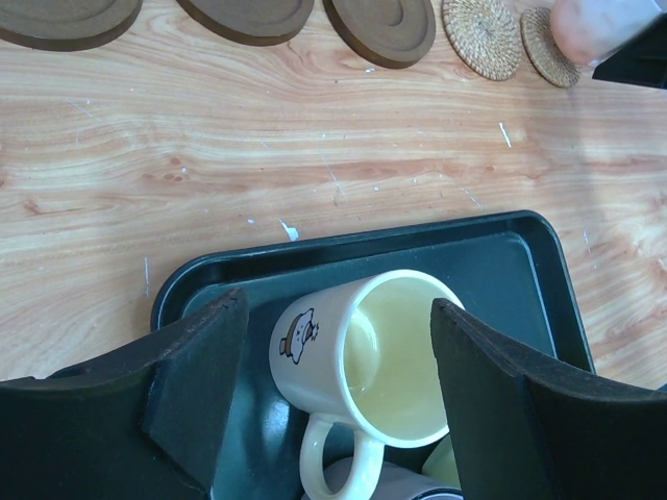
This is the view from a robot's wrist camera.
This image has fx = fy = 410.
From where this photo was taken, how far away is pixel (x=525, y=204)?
39.3 cm
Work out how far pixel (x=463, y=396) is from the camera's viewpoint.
11.0 cm
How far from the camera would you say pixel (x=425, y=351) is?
23.0 cm
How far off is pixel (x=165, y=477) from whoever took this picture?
8.4 cm
